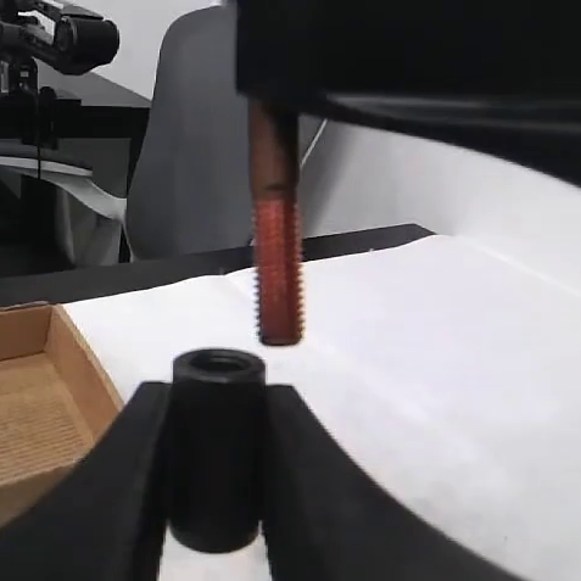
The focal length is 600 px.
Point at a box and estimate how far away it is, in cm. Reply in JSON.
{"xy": [82, 367], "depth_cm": 39.6}
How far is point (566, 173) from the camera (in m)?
0.081
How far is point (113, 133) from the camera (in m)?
1.362
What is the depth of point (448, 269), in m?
0.720
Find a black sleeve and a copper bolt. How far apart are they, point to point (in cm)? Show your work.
Black sleeve: at (216, 468), depth ≈ 10.4 cm
Copper bolt: at (279, 286), depth ≈ 10.0 cm
Gap in the image plane ≈ 3.3 cm
Depth gap = 10.4 − 10.0 = 0.4 cm
Total distance = √(gap in the image plane² + depth gap²) = √(3.3² + 0.4²) = 3.3 cm
